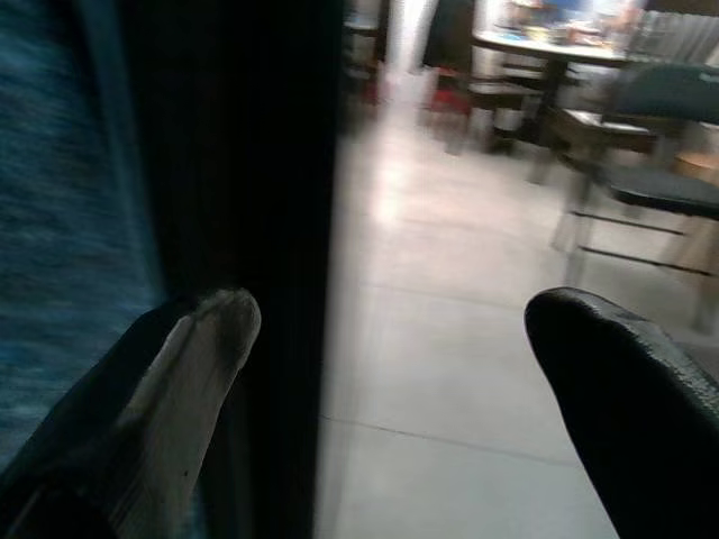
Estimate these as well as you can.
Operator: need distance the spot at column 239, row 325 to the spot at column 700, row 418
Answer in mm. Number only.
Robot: 81
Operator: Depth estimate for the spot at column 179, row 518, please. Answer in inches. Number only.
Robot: 3
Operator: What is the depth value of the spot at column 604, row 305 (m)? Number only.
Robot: 0.08
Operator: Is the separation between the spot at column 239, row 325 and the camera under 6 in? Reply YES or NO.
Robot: YES.
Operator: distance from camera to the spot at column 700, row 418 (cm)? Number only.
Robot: 6
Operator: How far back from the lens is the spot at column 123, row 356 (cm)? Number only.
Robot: 7
